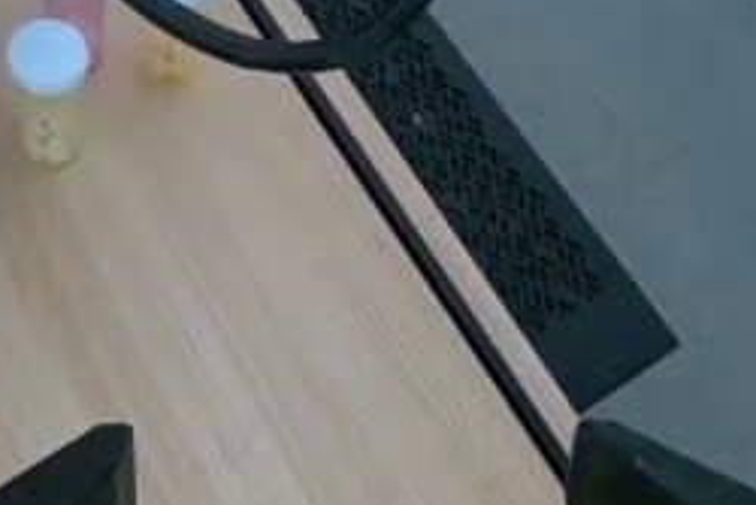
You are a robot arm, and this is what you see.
For grasp planning: is the width of the white cap at column 49, row 55 less than 50 millimetres? Return a boolean.
True
Which way does the white cap at column 49, row 55 need to move, left or right, to be horizontally centred in the photo?
Right
